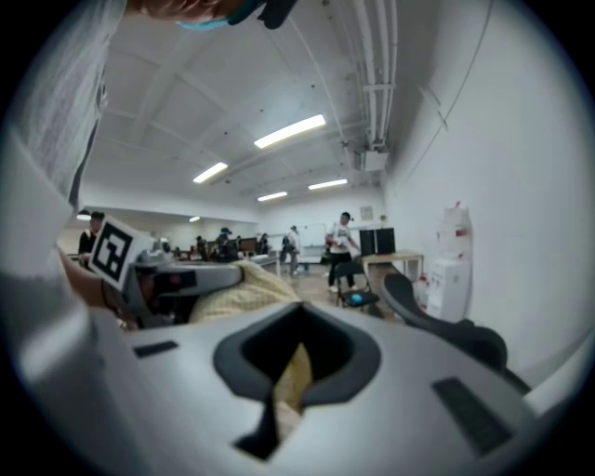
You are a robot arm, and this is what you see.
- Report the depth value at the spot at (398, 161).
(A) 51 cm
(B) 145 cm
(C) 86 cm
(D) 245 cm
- D
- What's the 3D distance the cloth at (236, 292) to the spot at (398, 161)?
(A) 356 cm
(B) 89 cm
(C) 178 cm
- A
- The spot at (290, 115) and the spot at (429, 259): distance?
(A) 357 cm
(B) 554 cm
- A
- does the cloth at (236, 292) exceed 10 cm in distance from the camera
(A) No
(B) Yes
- B
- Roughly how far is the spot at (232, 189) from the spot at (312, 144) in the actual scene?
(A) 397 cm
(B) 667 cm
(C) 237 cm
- A
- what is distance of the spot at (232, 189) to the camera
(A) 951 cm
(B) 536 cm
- B
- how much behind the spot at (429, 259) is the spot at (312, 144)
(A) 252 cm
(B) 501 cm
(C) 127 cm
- C
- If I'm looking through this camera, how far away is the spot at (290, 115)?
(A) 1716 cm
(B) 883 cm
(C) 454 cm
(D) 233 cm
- D
